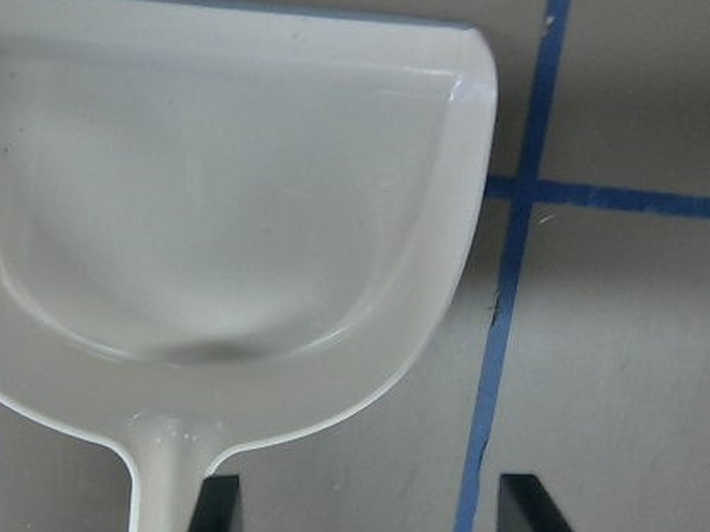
For the point at [395, 505] and the point at [441, 263], how much farther from the camera is the first in centimeters?
5.9 centimetres

Tell me how far it is between the point at [471, 443] and the point at [139, 458]. In centimeters, please.
16.2 centimetres

what's the real distance the point at [377, 410] to the point at [395, 305]
In centimeters, please.
5.5 centimetres

What's the range from the camera to the point at [95, 483] in centimeters?
36.7 centimetres

